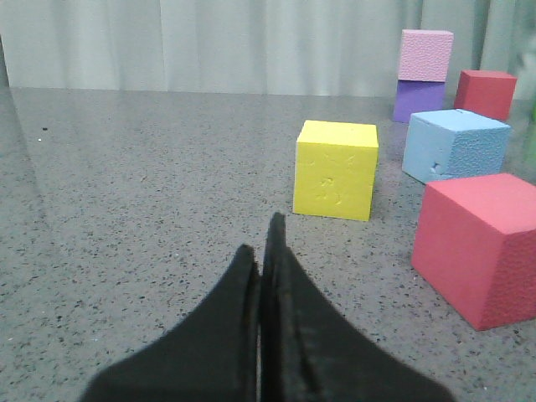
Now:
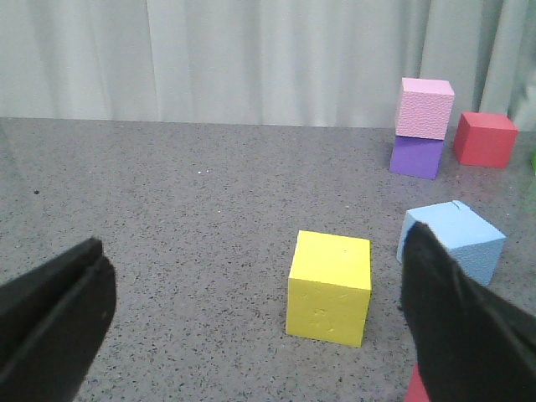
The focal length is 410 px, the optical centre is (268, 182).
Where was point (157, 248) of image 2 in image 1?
[164, 162]
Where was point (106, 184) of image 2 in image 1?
[114, 125]
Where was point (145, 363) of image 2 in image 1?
[152, 229]
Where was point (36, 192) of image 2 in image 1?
[44, 128]
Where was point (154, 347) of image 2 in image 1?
[161, 219]
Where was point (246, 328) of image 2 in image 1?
[253, 209]
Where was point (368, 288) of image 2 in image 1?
[375, 146]
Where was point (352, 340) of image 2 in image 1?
[359, 213]
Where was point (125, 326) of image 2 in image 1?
[131, 207]
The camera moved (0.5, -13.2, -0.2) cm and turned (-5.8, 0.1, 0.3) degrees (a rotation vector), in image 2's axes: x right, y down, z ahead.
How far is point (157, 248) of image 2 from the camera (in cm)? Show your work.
Same point in image 1: (164, 162)
Lens distortion: small
Without the rotation = (164, 162) rotated by (5.8, -0.1, -0.3) degrees = (162, 121)
Disparity in y = 121 − 248 = -127 px
Pixels from centre = 121 − 182 = -61 px
Depth = (focal length × move down − pixels from centre × move ahead) ÷ disparity = (410 × (-13.2) − (-61) × (-0.2)) ÷ (-127) = (-5412 − 12.2) ÷ (-127) = -5424.2 ÷ (-127) = 42.7 cm
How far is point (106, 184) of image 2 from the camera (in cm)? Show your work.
Same point in image 1: (114, 125)
Lens distortion: small
Without the rotation = (114, 125) rotated by (5.8, -0.1, -0.3) degrees = (110, 83)
Disparity in y = 83 − 184 = -101 px
Pixels from centre = 83 − 182 = -99 px
Depth = (focal length × move down − pixels from centre × move ahead) ÷ disparity = (410 × (-13.2) − (-99) × (-0.2)) ÷ (-101) = (-5412 − 19.8) ÷ (-101) = -5431.8 ÷ (-101) = 53.8 cm
